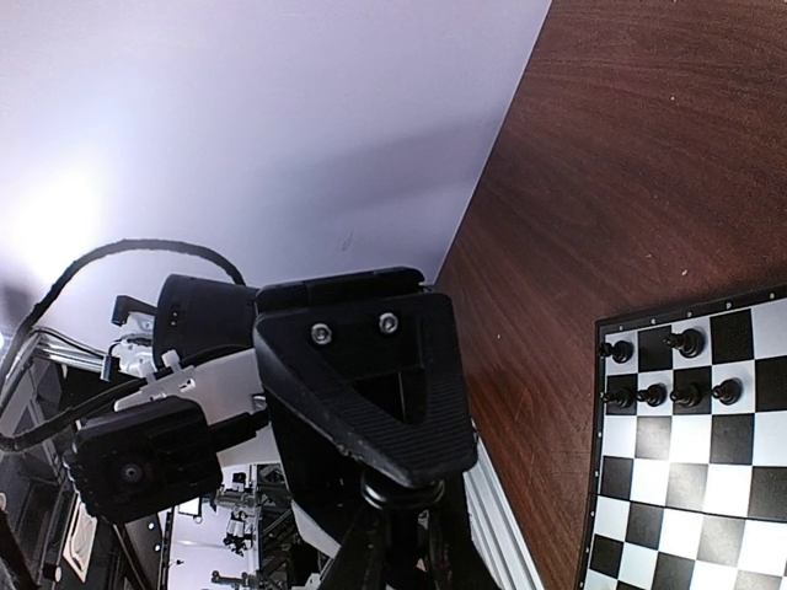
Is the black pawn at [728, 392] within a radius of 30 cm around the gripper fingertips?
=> yes
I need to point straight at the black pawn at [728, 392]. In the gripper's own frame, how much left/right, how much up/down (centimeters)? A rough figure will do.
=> right: 20 cm and down: 5 cm
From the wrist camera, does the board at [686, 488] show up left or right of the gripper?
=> right
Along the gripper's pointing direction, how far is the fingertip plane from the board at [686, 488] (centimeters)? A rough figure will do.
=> 7 cm
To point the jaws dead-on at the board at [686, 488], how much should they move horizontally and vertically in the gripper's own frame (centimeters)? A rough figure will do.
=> right: 18 cm and down: 11 cm
